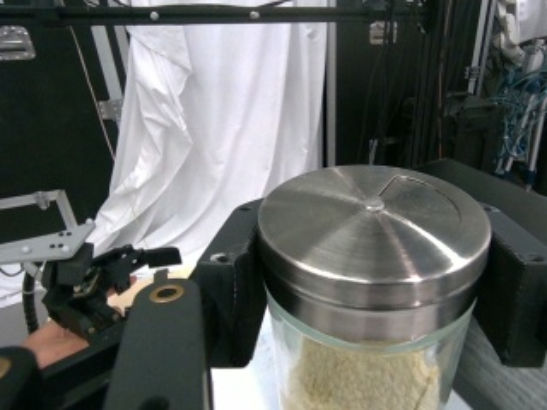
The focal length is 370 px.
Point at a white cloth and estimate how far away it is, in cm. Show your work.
Location: (223, 118)
Endpoints: (118, 137), (319, 147)
Span in the image = sqrt((319 - 118)**2 + (147 - 137)**2) = 201 px
Actual span ~ 90.4 cm
Distance = focal length * actual span / span in the image = 370 * 90.4 / 201 = 166.4 cm
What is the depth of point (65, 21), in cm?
84.6
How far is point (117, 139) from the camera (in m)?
1.566
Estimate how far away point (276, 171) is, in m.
1.796
